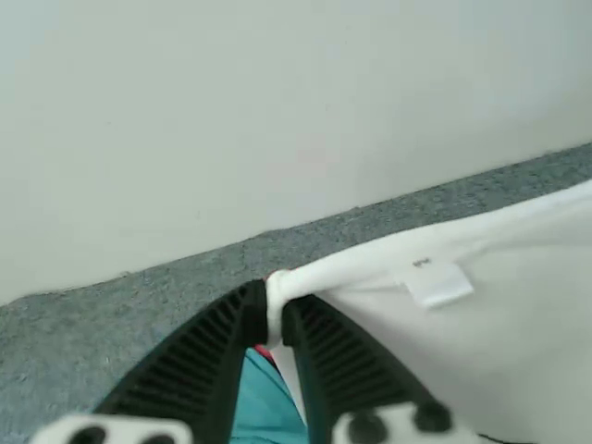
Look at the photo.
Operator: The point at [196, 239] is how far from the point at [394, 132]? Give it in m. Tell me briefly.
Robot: approx 0.214 m
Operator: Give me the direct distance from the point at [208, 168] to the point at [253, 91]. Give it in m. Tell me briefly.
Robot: I get 0.082 m.
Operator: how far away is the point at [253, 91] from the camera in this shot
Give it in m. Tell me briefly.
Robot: That's 0.304 m.
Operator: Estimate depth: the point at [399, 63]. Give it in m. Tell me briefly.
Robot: The point at [399, 63] sits about 0.304 m away.
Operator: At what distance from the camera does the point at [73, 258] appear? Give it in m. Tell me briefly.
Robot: Depth: 0.423 m.
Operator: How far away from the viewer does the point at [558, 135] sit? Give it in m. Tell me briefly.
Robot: Estimated at 0.379 m.
